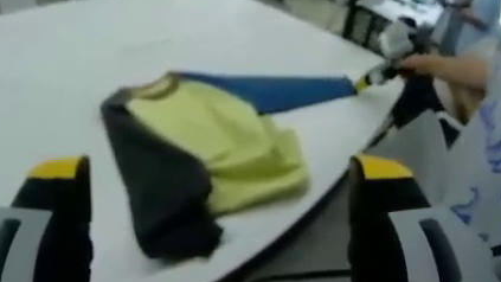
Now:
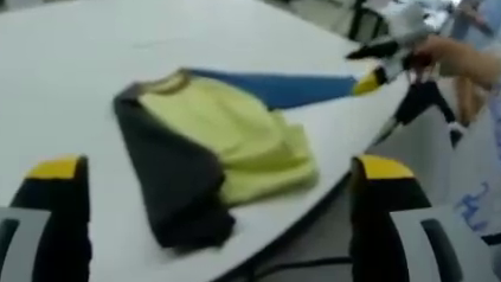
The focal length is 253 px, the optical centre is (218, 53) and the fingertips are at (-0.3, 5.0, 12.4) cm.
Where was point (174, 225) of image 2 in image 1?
[160, 235]
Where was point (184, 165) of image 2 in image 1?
[171, 173]
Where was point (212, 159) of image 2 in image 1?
[200, 167]
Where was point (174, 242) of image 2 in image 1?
[160, 253]
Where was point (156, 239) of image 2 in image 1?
[142, 250]
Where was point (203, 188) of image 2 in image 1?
[190, 197]
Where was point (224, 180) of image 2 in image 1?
[212, 189]
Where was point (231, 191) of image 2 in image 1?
[219, 200]
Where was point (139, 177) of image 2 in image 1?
[125, 184]
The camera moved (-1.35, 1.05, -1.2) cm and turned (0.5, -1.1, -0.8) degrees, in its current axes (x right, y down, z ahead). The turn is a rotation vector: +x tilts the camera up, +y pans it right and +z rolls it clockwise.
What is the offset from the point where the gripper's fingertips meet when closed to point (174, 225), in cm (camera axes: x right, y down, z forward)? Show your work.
Same point in image 1: (160, 235)
Lens distortion: too large to triangulate
Depth ≈ 22.8 cm
Right of the camera ≈ -4.8 cm
Down from the camera ≈ 19.0 cm
Offset = (right, down, depth) − fingertips = (-4.8, 19.0, 22.8) − (-0.3, 5.0, 12.4) = (-4.5, 14.0, 10.4) cm
Between the fingers? no
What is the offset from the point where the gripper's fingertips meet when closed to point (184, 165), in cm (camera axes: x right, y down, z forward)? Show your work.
Same point in image 1: (171, 173)
Lens distortion: too large to triangulate
Depth ≈ 31.6 cm
Right of the camera ≈ -4.7 cm
Down from the camera ≈ 15.1 cm
Offset = (right, down, depth) − fingertips = (-4.7, 15.1, 31.6) − (-0.3, 5.0, 12.4) = (-4.4, 10.1, 19.2) cm
Between the fingers? no
